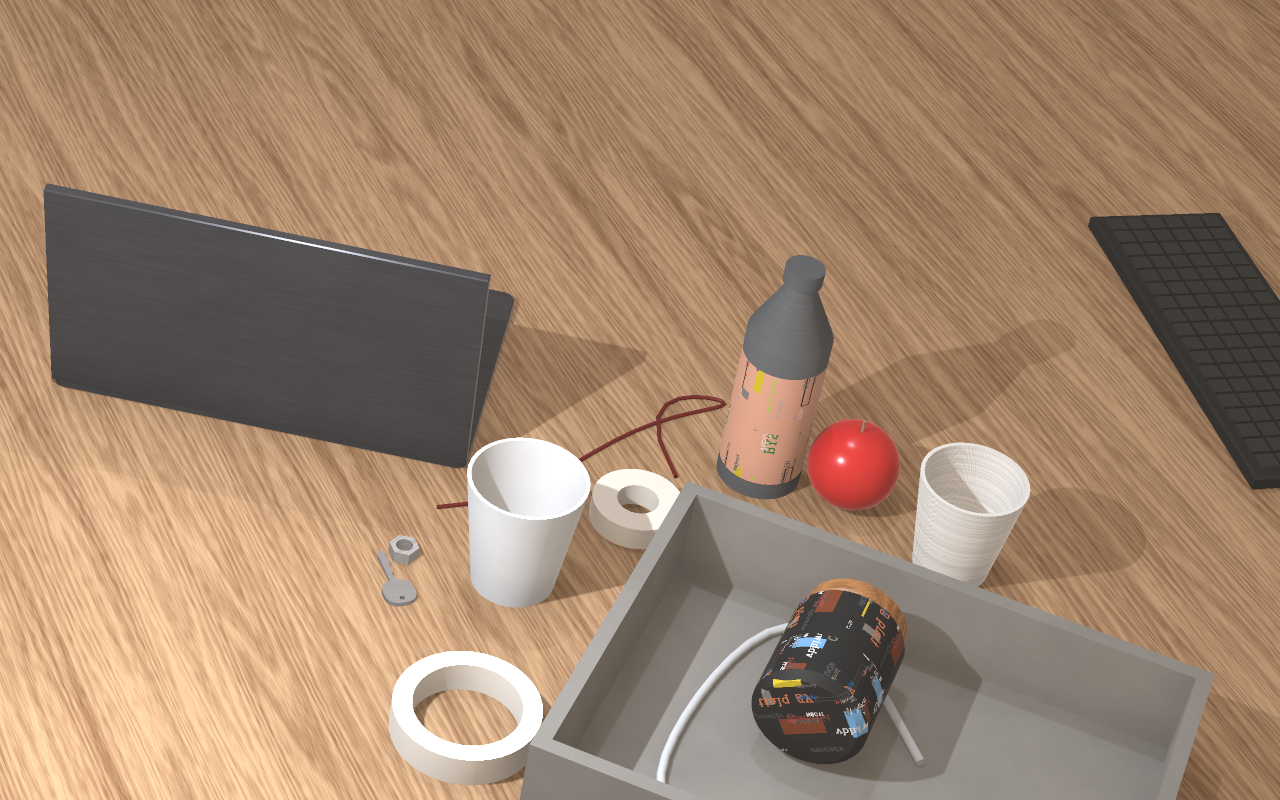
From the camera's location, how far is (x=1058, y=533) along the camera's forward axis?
2.147 metres

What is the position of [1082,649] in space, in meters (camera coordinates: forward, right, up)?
(1.952, 0.313, -0.177)

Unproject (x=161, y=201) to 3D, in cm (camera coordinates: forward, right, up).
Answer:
(230.4, -40.0, 16.6)

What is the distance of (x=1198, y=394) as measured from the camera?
2.301 m

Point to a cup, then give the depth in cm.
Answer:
(966, 509), 210.2 cm

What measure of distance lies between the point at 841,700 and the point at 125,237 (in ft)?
1.991

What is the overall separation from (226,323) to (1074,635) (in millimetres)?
653

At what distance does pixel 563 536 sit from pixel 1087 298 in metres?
0.658

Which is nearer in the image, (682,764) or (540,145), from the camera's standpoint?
(682,764)

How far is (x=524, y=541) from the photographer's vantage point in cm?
193.6

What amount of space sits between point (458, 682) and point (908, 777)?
31.9cm

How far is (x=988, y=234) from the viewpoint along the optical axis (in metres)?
2.452

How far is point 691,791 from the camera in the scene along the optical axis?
187.2 centimetres

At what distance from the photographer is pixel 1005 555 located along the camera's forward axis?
2.117m

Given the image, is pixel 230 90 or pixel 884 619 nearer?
pixel 884 619

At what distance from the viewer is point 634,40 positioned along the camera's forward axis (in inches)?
102.97

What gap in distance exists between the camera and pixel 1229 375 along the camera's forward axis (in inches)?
91.09
